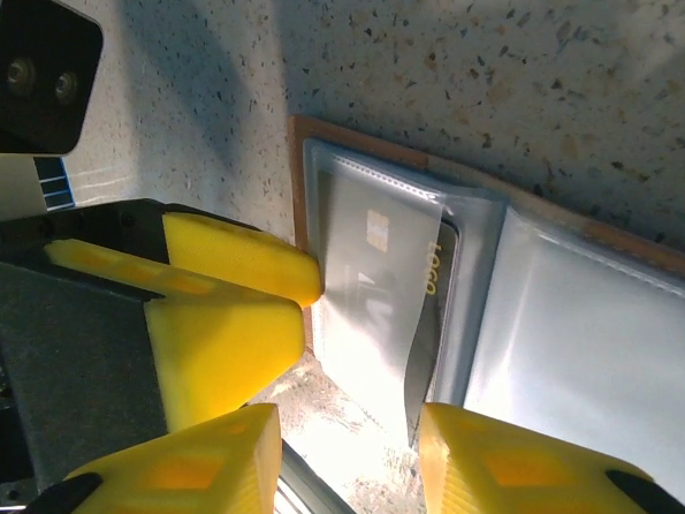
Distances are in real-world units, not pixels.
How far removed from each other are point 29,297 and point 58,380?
19 mm

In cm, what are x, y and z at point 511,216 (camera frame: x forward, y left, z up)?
(9.9, -3.7, 0.9)

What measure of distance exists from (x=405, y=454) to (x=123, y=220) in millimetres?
140

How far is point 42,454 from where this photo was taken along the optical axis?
0.325 feet

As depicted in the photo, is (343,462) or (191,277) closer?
(191,277)

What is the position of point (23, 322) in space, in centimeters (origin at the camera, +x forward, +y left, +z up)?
(9.3, 6.6, -1.4)

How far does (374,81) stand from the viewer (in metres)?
0.129

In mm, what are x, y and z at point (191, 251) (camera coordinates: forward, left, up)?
(165, 55, 2)

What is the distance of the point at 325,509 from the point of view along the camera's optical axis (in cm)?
25.1

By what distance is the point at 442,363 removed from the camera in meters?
0.127

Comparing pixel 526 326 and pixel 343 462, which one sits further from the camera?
pixel 343 462

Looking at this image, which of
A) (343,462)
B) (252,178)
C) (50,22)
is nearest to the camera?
(50,22)

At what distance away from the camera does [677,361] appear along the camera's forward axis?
0.273 feet

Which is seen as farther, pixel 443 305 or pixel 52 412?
pixel 443 305

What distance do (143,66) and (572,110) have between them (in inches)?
9.22

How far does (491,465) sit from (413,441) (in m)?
0.092

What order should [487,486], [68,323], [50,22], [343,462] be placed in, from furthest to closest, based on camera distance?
[343,462]
[50,22]
[68,323]
[487,486]

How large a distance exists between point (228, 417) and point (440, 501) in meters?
0.040

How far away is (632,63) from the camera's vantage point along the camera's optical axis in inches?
3.23

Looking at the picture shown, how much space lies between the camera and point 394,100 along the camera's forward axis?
0.126 metres

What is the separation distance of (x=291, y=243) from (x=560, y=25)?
126 mm

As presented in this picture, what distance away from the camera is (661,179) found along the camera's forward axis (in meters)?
0.084

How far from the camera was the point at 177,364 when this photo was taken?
94mm
